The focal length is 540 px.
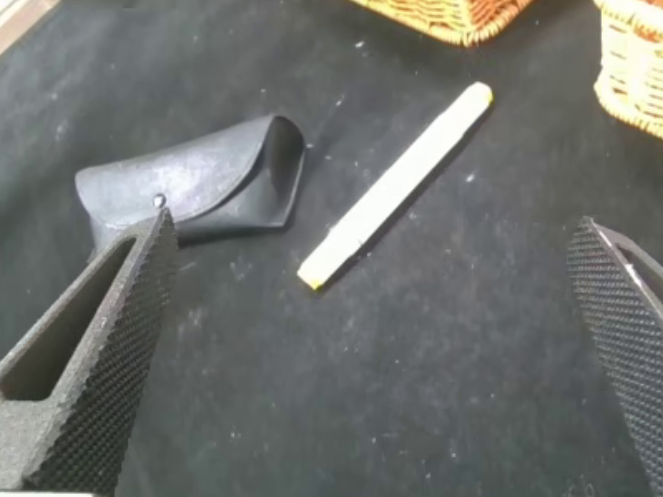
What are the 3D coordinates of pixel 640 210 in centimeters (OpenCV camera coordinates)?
(14.3, -1.8, 24.8)

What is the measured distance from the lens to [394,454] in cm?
24.2

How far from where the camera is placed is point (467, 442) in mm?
231

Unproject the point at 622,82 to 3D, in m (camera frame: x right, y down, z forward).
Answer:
(0.144, -0.082, 0.267)

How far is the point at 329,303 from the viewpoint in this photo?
0.297 metres

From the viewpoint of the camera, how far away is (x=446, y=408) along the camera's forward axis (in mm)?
242

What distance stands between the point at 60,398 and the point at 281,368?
0.216 m

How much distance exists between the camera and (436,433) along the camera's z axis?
0.239 m

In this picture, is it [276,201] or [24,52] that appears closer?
[276,201]

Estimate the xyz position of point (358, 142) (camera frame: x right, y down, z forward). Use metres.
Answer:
(0.017, -0.068, 0.349)

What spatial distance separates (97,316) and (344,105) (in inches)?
11.89

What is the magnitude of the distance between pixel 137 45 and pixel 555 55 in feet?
1.336

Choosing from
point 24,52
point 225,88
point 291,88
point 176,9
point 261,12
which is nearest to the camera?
point 291,88

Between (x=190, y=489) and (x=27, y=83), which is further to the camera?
(x=27, y=83)

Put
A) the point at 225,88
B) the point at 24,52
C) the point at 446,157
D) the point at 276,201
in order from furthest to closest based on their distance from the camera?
1. the point at 24,52
2. the point at 225,88
3. the point at 276,201
4. the point at 446,157

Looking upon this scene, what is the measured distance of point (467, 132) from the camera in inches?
12.39

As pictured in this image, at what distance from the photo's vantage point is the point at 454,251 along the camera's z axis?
11.02 inches

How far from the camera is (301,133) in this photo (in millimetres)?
376

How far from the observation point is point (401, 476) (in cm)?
23.6

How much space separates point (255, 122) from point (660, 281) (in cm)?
28.5

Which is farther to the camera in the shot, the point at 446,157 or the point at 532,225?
the point at 446,157

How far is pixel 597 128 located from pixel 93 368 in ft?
0.899

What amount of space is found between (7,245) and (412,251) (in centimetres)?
36.4
